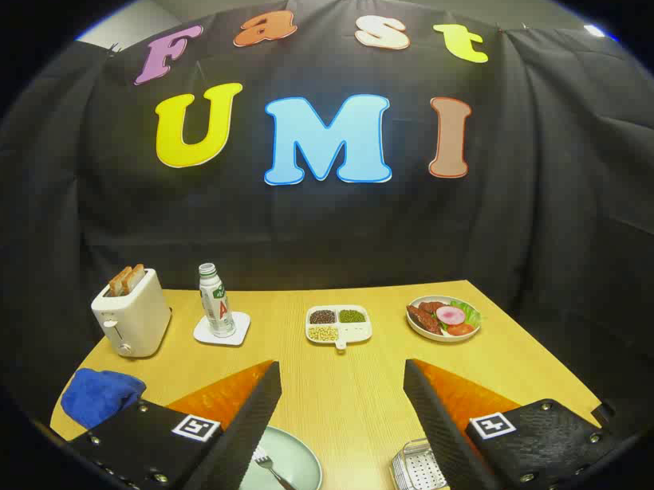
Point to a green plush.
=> Not in this picture
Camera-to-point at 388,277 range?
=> 78.2 cm
